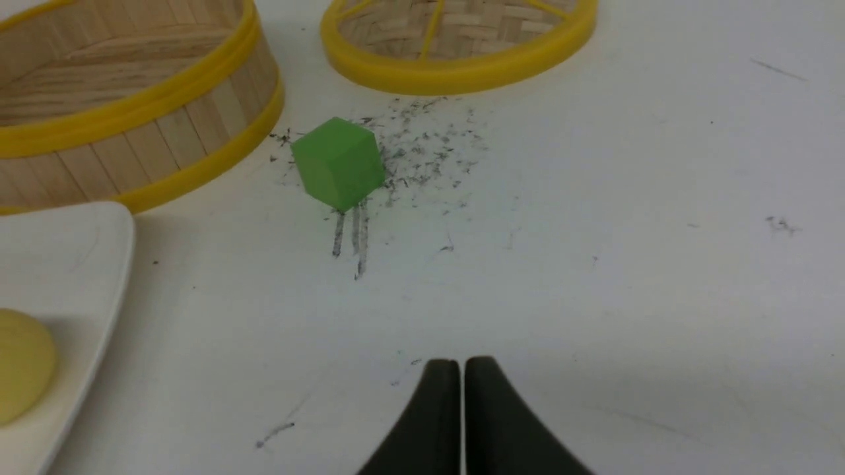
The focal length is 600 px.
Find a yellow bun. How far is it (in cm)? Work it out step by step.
Pixel: (28, 347)
Edge pixels: (28, 315), (28, 409)
Size in pixels = 409 − 315 = 94 px
Physical size ≈ 3.9 cm
Depth = focal length × physical size / size in pixels = 600 × 3.9 / 94 = 24.9 cm
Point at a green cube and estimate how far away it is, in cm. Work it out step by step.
Pixel: (335, 152)
Edge pixels: (318, 127), (362, 199)
Size in pixels = √((362 − 318)² + (199 − 127)²) = 84 px
Physical size ≈ 4.7 cm
Depth = focal length × physical size / size in pixels = 600 × 4.7 / 84 = 33.6 cm
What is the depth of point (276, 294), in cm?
29.3
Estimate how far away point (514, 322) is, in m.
0.261
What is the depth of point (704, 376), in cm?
23.1
